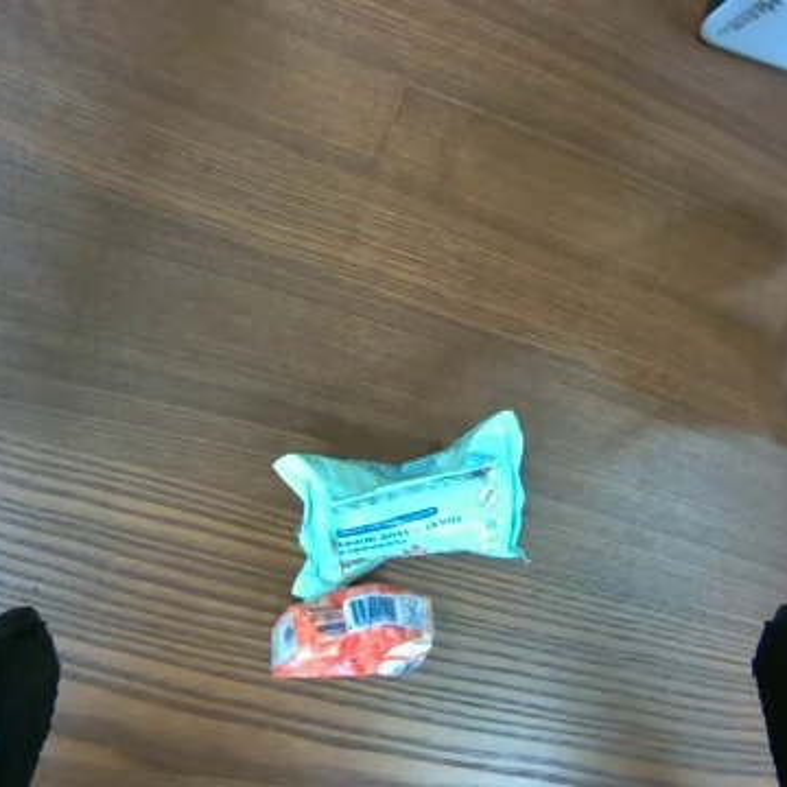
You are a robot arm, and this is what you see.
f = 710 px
How far must I push the gripper forward so the fingertips line up with the teal packet at <436, 503> in centimetres? Answer in JSON. Answer: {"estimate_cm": 20.8}
Does the orange packet at <357, 632> sit on the left-hand side of the gripper in this picture? Answer in JSON. Answer: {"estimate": true}
Gripper needs to go left or right to reach the teal packet at <436, 503>? Answer in JSON. Answer: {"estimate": "right"}
